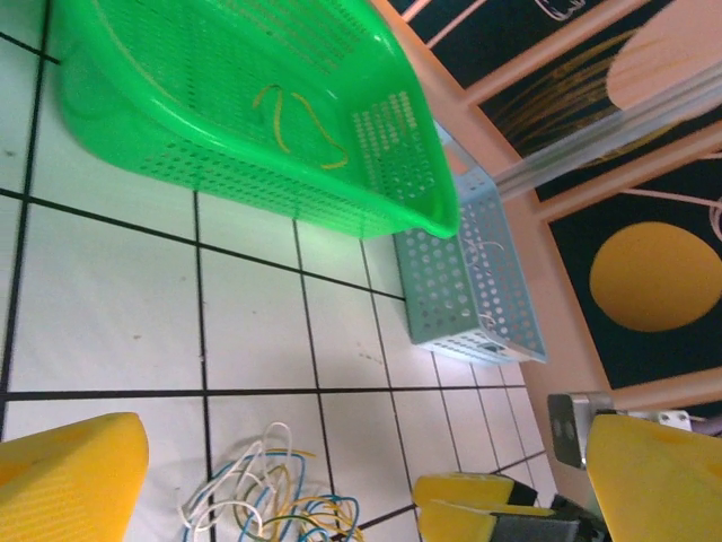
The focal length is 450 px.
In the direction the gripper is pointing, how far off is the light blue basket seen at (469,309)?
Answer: roughly 311 mm
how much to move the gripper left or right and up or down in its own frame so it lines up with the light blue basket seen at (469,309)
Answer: right by 106 mm and down by 156 mm
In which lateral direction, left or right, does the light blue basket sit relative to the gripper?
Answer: right
